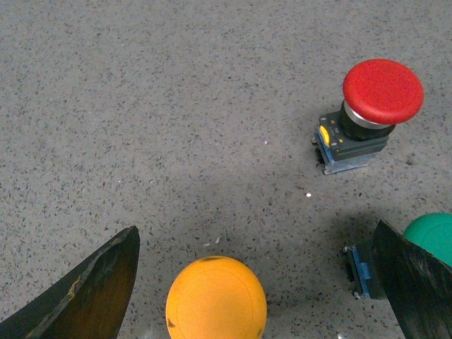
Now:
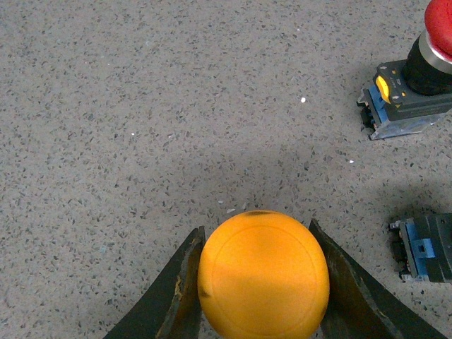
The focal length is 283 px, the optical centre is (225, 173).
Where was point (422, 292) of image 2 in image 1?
[372, 306]
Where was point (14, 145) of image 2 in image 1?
[14, 197]
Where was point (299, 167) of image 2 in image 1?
[264, 203]
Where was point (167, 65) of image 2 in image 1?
[147, 117]
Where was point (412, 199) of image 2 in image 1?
[361, 225]
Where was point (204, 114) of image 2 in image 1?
[180, 160]
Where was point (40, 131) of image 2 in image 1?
[37, 183]
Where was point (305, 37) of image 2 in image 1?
[266, 86]
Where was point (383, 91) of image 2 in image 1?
[325, 138]
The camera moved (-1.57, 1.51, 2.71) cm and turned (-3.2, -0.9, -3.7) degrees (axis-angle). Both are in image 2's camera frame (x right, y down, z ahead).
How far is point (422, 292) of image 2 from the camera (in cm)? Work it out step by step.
In image 1: (372, 306)
Lens distortion: small
Without the rotation = (372, 306) rotated by (3.2, 0.9, 3.7) degrees = (366, 297)
Shift in x = 366 − 422 = -56 px
Pixels from centre = 366 − 225 = 141 px
Depth = (focal length × move right − pixels from centre × move ahead) ÷ shift = (283 × (-1.57) − 141 × 2.71) ÷ (-56) = (-444.31 − 382.11) ÷ (-56) = -826.42 ÷ (-56) = 14.8 cm
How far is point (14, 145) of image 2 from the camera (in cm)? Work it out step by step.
In image 1: (14, 197)
Lens distortion: small
Without the rotation = (14, 197) rotated by (3.2, 0.9, 3.7) degrees = (21, 168)
Shift in y = 168 − 145 = 23 px
Pixels from centre = 168 − 173 = -5 px
Depth = (focal length × move down − pixels from centre × move ahead) ÷ shift = (283 × 1.51 − (-5) × 2.71) ÷ 23 = (427.33 − (-13.55)) ÷ 23 = 440.88 ÷ 23 = 19.2 cm
